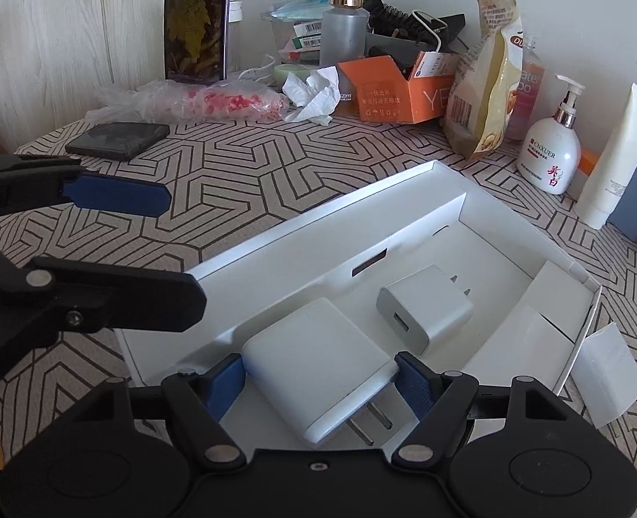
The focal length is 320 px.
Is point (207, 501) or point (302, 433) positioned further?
point (302, 433)

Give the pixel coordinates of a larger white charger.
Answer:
(319, 371)

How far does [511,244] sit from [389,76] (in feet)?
0.742

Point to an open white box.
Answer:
(324, 226)

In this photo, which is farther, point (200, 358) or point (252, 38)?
point (252, 38)

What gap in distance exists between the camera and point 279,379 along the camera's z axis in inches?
4.71

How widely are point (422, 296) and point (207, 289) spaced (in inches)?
4.48

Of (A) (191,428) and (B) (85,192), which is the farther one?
(B) (85,192)

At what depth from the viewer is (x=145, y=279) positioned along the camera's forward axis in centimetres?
7.8

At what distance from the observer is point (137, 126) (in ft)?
1.194

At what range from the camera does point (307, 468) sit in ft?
0.164

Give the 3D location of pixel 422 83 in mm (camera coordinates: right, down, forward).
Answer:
(120, -207, 329)

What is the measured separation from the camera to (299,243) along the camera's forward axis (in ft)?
0.609

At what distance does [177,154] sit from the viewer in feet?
1.060

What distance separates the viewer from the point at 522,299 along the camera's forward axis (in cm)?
16.9

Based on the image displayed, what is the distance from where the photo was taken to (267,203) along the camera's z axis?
258mm

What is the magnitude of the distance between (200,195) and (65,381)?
18.4cm

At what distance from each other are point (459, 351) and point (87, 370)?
22.2 centimetres

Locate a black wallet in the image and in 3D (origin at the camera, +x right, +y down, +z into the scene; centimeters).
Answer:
(117,140), at (-25.1, -15.4, 33.7)

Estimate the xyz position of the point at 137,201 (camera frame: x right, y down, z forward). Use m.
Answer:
(-0.093, -0.031, 0.149)

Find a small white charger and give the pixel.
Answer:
(425,311)

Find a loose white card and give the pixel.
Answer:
(609, 371)
